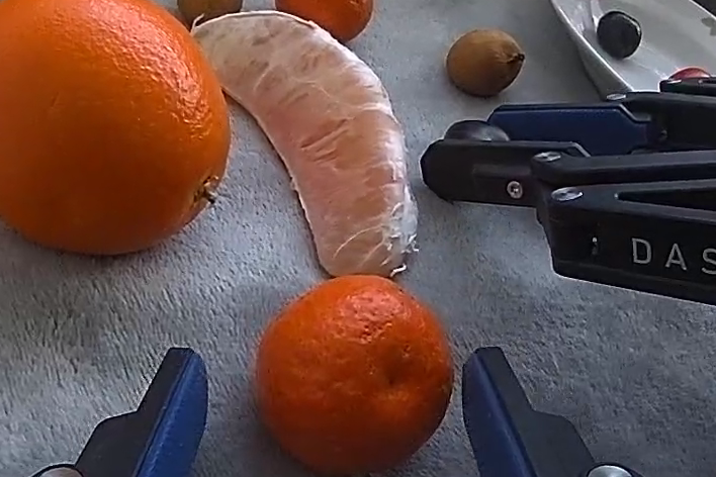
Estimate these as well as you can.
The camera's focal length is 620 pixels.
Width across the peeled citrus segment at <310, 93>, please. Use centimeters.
~3.7 cm

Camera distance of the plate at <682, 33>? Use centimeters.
~32.3 cm

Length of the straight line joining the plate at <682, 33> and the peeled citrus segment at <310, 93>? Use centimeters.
~26.3 cm

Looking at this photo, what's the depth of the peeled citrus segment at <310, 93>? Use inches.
~7.4 in

